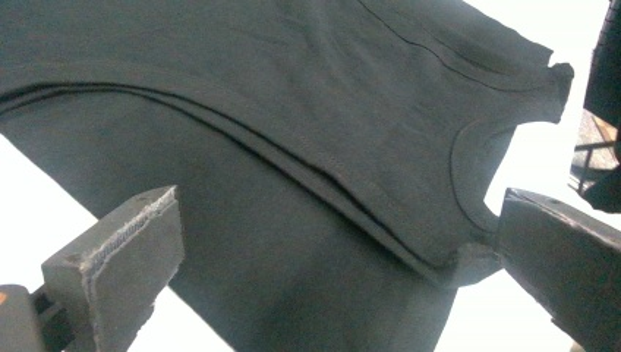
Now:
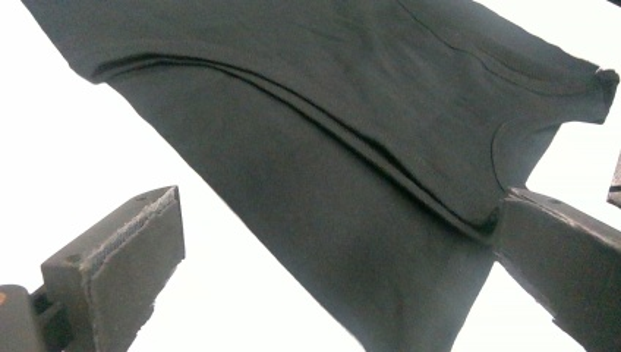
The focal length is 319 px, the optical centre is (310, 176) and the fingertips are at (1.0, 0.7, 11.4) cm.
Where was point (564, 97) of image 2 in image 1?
[521, 93]
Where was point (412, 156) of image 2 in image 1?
[365, 182]
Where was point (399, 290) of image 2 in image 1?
[350, 340]
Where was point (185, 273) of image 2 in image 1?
out of view
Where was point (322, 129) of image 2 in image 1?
[263, 160]
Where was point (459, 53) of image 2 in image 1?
[414, 47]
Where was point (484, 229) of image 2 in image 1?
[444, 269]
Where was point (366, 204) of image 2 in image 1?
[311, 242]
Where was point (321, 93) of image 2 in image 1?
[261, 114]
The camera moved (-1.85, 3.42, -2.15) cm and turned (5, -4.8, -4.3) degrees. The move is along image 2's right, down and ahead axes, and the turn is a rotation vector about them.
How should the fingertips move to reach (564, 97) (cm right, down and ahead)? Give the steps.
In image 1: (521, 93)
Lens distortion: small
With the camera's turn undone = (521, 93) rotated by (-5, 4.8, 4.3) degrees = (563, 136)
Disparity in y = 136 - 97 = 39 px
Pixels from centre = 136 - 176 = -40 px
Depth = (focal length * move down - pixels from centre * move ahead) / disparity = (319 * 3.42 - (-40) * (-2.15)) / 39 = (1090.98 - 86) / 39 = 1004.98 / 39 = 25.8 cm
Right of the camera: about 20.8 cm
Down from the camera: about -6.5 cm
From the fingertips = (right, down, depth) - fingertips = (20.8, -6.5, 25.8) - (1.0, 0.7, 11.4) = (19.8, -7.2, 14.4) cm
Between the fingers? no
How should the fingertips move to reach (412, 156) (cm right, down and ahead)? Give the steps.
In image 1: (365, 182)
Lens distortion: small
With the camera's turn undone = (365, 182) rotated by (-5, 4.8, 4.3) degrees = (392, 216)
Disparity in y = 216 - 156 = 60 px
Pixels from centre = 216 - 176 = 40 px
Depth = (focal length * move down - pixels from centre * move ahead) / disparity = (319 * 3.42 - 40 * (-2.15)) / 60 = (1090.98 - (-86)) / 60 = 1176.98 / 60 = 19.6 cm
Right of the camera = (x - centre x) * depth / focal length = (412 - 310) * 19.6 / 319 = 6.3 cm
Down from the camera = (y - centre y) * depth / focal length = (156 - 176) * 19.6 / 319 = -1.2 cm
From the fingertips = (right, down, depth) - fingertips = (6.3, -1.2, 19.6) - (1.0, 0.7, 11.4) = (5.3, -1.9, 8.2) cm
Between the fingers? no
